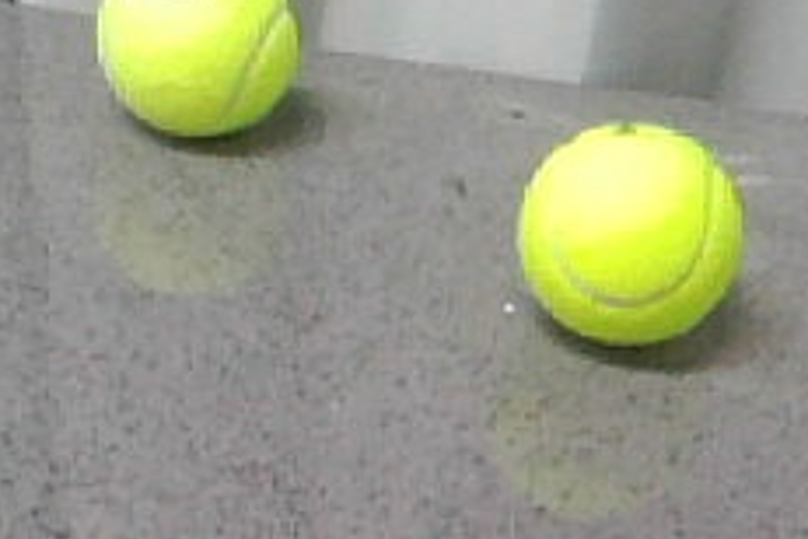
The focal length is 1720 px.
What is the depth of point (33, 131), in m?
0.591
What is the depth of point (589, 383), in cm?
50.1
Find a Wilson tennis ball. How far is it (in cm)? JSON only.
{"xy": [197, 22], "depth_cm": 57.0}
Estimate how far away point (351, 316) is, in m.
0.515
